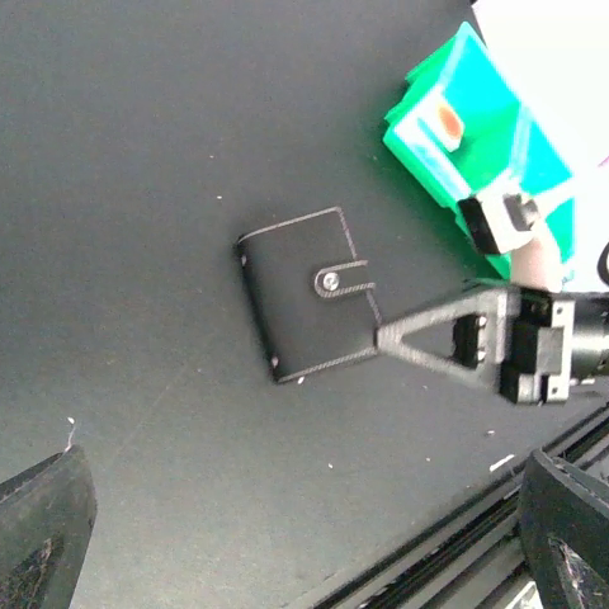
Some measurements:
The depth at the card holder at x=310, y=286 is 12.8 inches.
